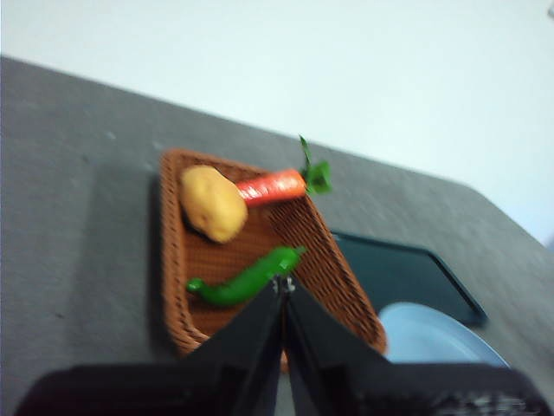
1. sideways move needed to align with the pepper at column 243, row 279?
a) 3.9 cm right b) 3.9 cm left
b)
2. sideways move needed to align with the brown wicker basket at column 322, row 261?
a) 4.2 cm right b) 4.2 cm left
a)
3. Measured only along the gripper's pointing direction, how far away from the fingertips is the brown wicker basket at column 322, row 261?
a) 28.5 cm b) 47.4 cm
a)
4. how far in front of the tool tip is the pepper at column 243, row 279, along the approach
a) 34.2 cm b) 22.1 cm
b)
